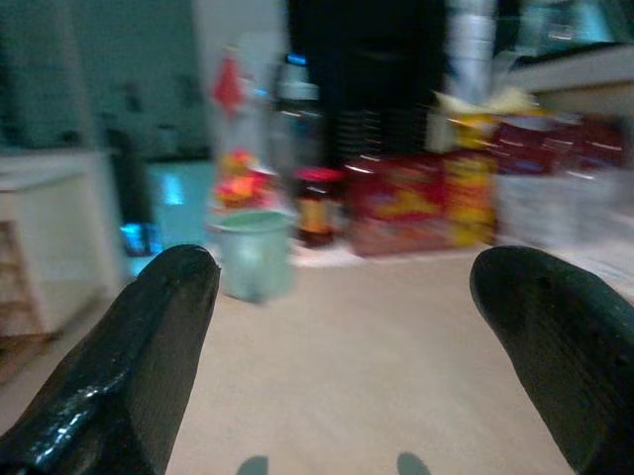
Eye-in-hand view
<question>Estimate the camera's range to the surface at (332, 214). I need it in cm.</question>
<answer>roughly 56.3 cm</answer>
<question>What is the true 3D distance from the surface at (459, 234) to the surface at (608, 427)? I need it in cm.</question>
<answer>roughly 47.9 cm</answer>
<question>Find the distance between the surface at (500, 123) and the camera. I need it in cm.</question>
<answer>roughly 52.7 cm</answer>
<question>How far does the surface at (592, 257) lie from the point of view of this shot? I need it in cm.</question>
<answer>roughly 47.4 cm</answer>
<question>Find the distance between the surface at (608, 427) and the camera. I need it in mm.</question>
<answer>roughly 62 mm</answer>
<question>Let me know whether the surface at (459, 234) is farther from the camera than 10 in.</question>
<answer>yes</answer>
